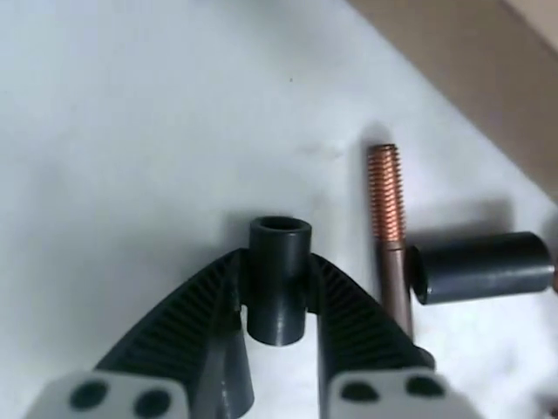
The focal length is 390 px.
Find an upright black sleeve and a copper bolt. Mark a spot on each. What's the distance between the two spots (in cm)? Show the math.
Upright black sleeve: pixel (279, 292), depth ≈ 11.4 cm
Copper bolt: pixel (388, 223), depth ≈ 11.1 cm
Gap in the image plane ≈ 3.7 cm
Depth gap = 11.4 - 11.1 = 0.3 cm
Total distance = sqrt(gap in the image plane^2 + depth gap^2) = sqrt(3.7^2 + 0.3^2) = 3.7 cm
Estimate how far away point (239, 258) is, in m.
0.116
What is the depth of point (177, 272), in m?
0.120
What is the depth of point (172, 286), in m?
0.121
